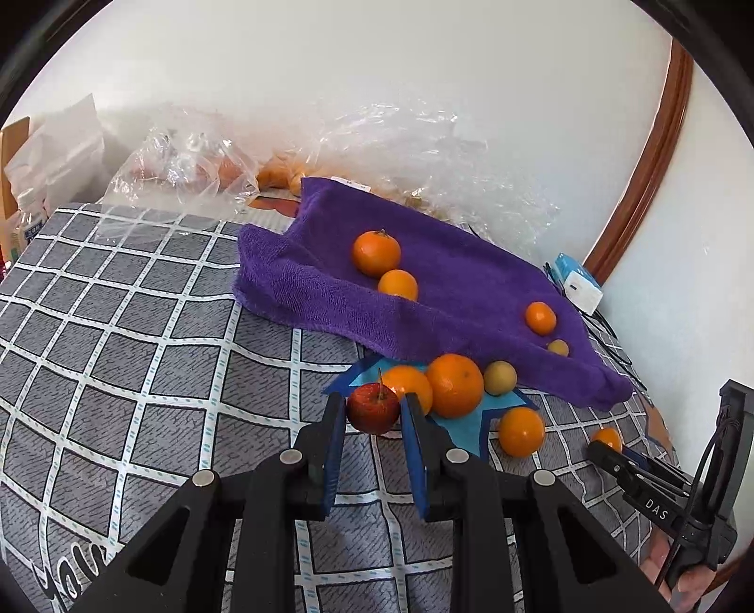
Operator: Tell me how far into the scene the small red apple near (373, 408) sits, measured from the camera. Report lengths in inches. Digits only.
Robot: 4.4
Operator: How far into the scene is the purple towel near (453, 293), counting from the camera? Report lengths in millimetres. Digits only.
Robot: 283
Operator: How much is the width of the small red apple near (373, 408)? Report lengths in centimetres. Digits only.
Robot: 2.3
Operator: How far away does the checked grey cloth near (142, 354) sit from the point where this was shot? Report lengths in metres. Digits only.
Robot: 0.124
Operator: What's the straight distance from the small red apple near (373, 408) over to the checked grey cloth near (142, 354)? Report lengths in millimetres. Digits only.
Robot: 131
